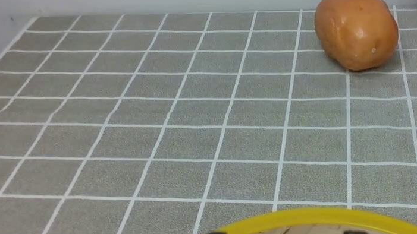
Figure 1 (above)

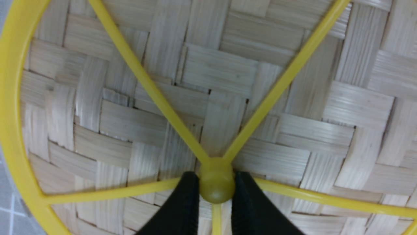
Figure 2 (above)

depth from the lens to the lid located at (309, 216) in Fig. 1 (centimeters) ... 29.5
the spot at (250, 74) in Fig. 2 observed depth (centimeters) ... 10.9
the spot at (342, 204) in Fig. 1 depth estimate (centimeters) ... 30.1
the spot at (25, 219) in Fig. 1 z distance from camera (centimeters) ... 33.2
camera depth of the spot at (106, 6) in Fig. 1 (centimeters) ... 53.6
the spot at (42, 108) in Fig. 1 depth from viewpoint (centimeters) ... 42.3
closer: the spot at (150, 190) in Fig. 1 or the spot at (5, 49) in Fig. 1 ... spot at (150, 190) in Fig. 1
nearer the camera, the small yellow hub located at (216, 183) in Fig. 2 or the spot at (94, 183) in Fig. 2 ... small yellow hub located at (216, 183) in Fig. 2
